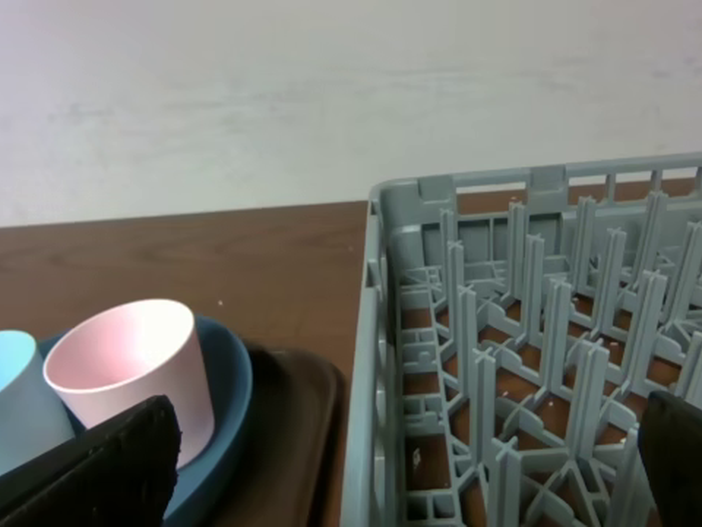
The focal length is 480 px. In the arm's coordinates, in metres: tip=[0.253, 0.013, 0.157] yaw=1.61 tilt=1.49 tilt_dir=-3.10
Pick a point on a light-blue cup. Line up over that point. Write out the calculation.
Light-blue cup: pixel (0, 416)
Where the gripper would land: below the image
Gap right in the image: about -0.205 m
Gap up in the image: about 0.098 m
Image right, in the arm's axes = (cos(yaw), sin(yaw)) = (cos(1.61), sin(1.61)) = (-0.039, 0.999)
Image up, in the arm's axes = (-sin(yaw), cos(yaw)) = (-0.999, -0.039)
Move = gap right * image right + gap up * image up = -0.205 * (-0.039, 0.999) + 0.098 * (-0.999, -0.039) = (-0.090, -0.209) m
Goal = tip + move = (0.253, 0.013) + (-0.090, -0.209) = (0.163, -0.196) m
Distance to move = sqrt((-0.090)^2 + (-0.209)^2) = 0.228 m
Lined up before the move (within 0.02 m)? 0.228 >= 0.02, so no
